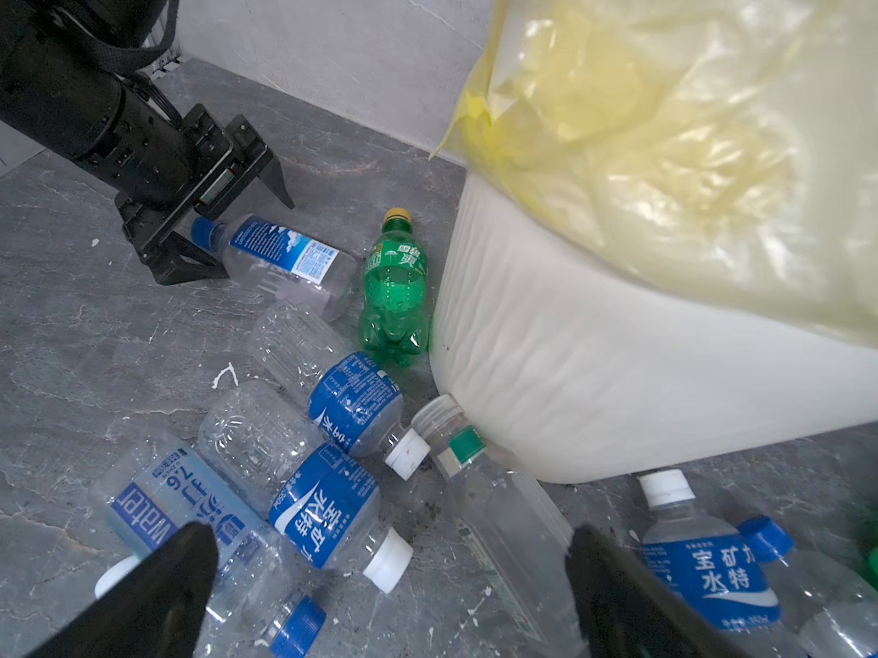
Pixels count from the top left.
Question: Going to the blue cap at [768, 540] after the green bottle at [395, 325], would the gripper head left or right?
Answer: right

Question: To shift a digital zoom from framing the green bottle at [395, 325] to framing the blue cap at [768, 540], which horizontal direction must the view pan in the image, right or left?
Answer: right

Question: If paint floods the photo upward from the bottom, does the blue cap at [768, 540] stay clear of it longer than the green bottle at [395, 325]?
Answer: no

